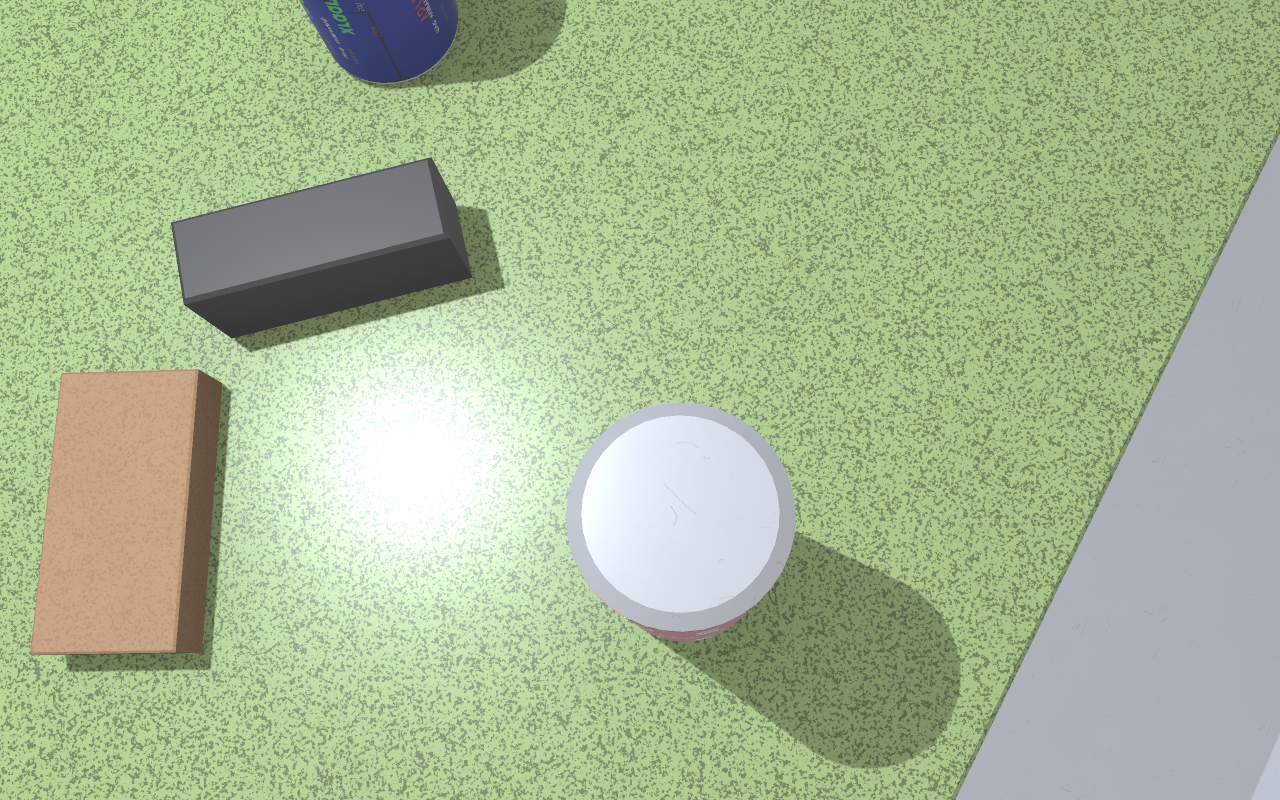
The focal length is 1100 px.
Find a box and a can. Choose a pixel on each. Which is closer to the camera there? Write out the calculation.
Box: pixel (128, 514), depth ≈ 37.0 cm
Can: pixel (681, 519), depth ≈ 24.8 cm
Comparison: 24.8 < 37.0
Closer: can
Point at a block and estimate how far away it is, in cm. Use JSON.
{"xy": [321, 249], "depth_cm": 36.7}
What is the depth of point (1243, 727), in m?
0.950
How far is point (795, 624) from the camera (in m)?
0.372
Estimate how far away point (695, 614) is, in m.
0.244
